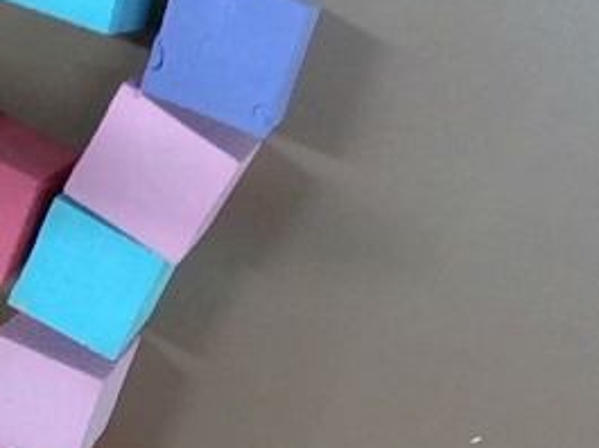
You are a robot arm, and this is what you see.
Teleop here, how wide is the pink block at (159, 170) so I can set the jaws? 63 millimeters
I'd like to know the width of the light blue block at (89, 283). 61 millimeters
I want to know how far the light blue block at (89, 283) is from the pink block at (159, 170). 67 millimeters
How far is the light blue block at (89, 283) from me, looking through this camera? 415 millimeters
